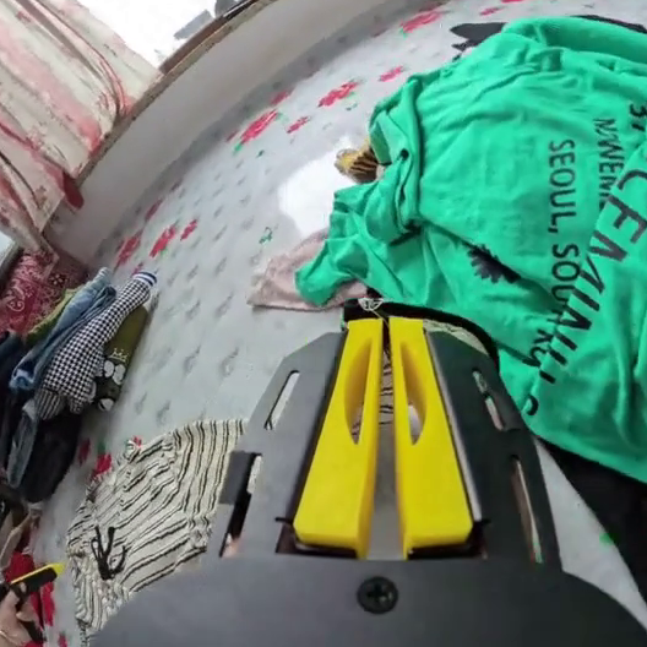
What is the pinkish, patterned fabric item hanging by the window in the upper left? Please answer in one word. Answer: Curtain
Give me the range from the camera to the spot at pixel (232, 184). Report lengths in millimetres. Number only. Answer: 987
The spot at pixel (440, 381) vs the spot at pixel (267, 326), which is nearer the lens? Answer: spot at pixel (440, 381)
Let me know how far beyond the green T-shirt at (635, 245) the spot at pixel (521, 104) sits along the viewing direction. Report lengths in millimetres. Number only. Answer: 77
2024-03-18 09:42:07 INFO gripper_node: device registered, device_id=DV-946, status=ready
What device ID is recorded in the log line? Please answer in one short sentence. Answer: The recorded device ID is DV-946.
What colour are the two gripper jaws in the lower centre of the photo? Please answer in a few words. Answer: They are bright yellow.
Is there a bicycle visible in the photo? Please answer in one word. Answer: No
